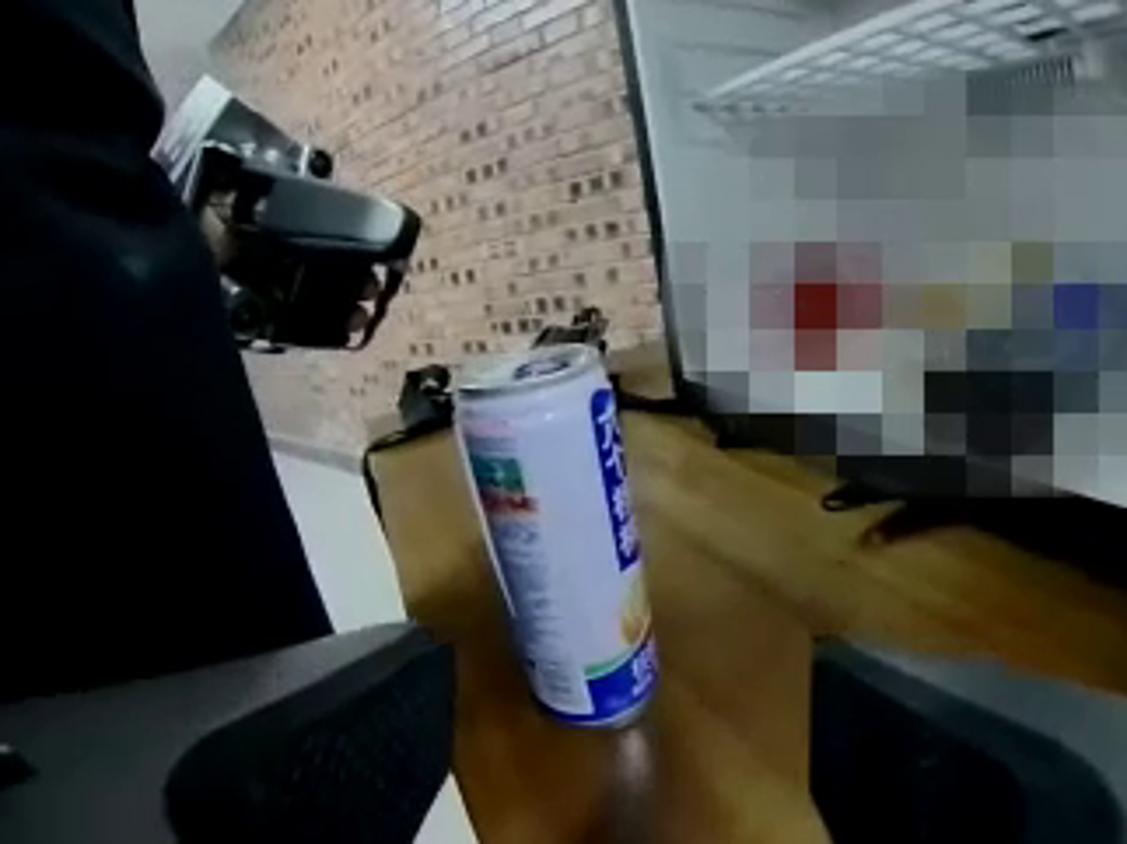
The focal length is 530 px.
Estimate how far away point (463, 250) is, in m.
1.700
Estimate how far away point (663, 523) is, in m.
0.335
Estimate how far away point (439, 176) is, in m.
1.654
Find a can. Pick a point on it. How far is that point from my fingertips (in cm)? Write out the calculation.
Where the fingertips would meet: pixel (604, 629), depth ≈ 10.7 cm
Can: pixel (561, 530), depth ≈ 17.0 cm
Forward = object depth - fingertip depth = 17.0 - 10.7 = 6.3 cm
Right of the fingertips ≈ -1.8 cm
Down from the fingertips ≈ -0.3 cm
Distance = sqrt(forward^2 + right^2 + down^2) = sqrt(6.3^2 + (-1.8)^2 + (-0.3)^2) = 6.6 cm
